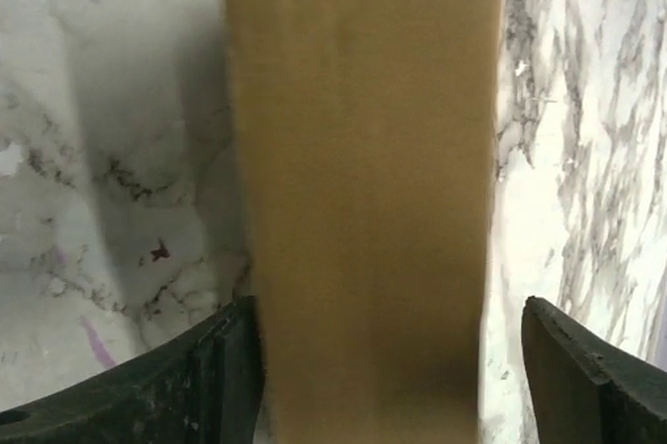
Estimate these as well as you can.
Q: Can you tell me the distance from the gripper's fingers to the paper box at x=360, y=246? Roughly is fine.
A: My estimate: 3 cm.
